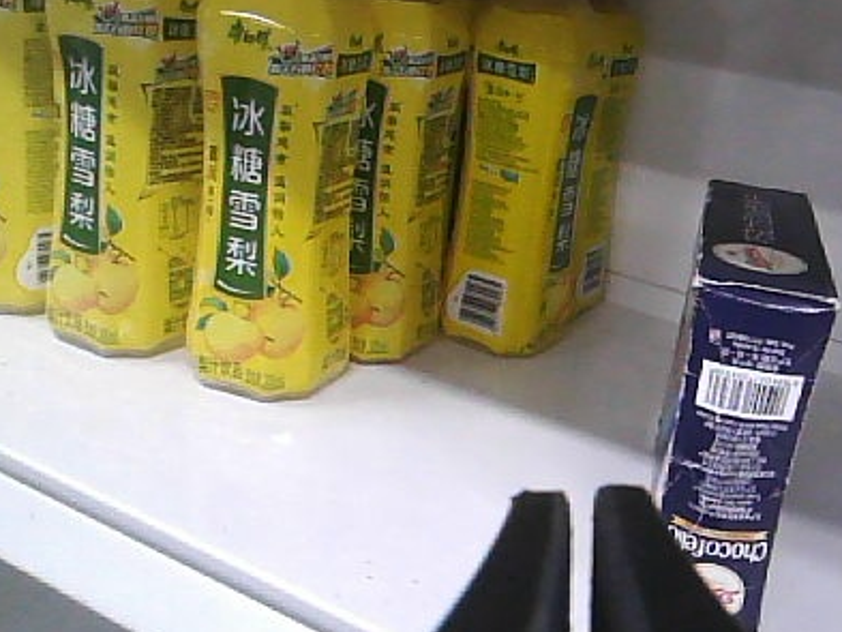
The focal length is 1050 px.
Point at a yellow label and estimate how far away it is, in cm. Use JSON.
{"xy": [408, 148], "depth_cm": 47.6}
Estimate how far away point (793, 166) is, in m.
0.574
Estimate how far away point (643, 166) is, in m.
0.611
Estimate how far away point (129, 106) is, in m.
0.437
